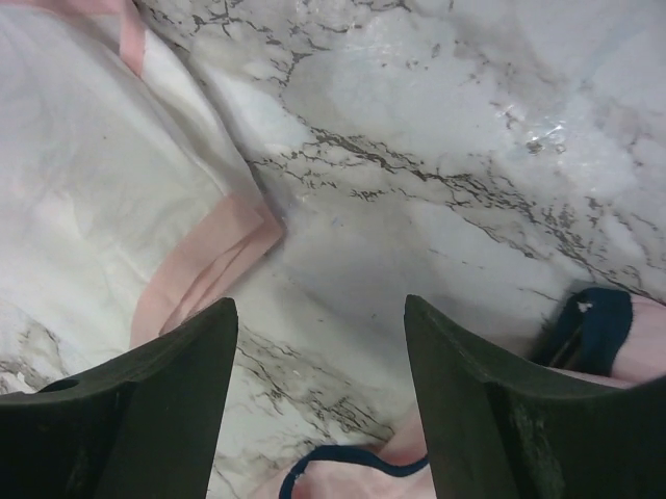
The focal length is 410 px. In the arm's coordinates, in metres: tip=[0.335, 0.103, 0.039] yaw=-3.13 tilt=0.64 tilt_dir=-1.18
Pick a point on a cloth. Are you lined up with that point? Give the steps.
Cloth: at (135, 215)
Spot straight below the gripper: (336, 283)
Gap right in the picture ≈ -0.096 m
Gap up in the picture ≈ 0.025 m
Picture right, in the arm's axes = (cos(yaw), sin(yaw)) = (cos(-3.13), sin(-3.13)) = (-1.000, -0.012)
Picture up, in the arm's axes = (-sin(yaw), cos(yaw)) = (0.012, -1.000)
Move = gap right × picture right + gap up × picture up = -0.096 × (-1.000, -0.012) + 0.025 × (0.012, -1.000) = (0.096, -0.024) m
Goal = tip + move = (0.335, 0.103) + (0.096, -0.024) = (0.431, 0.079) m
Distance to move = √(0.096² + (-0.024)²) = 0.099 m
Lined up (within 0.02 m)? 0.099 ≥ 0.02, so no
